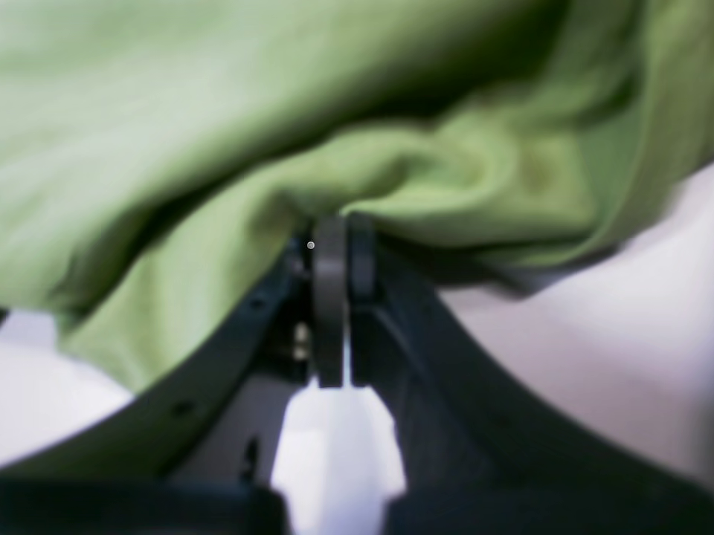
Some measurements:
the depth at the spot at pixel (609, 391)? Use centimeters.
about 11.8 centimetres
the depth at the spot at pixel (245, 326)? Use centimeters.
about 7.6 centimetres
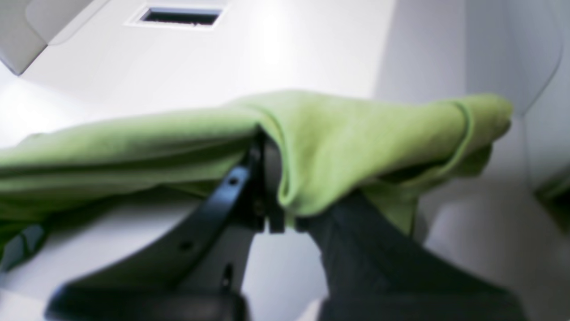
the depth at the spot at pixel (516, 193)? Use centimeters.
about 24.9 centimetres
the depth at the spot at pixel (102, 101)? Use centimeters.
about 42.1 centimetres
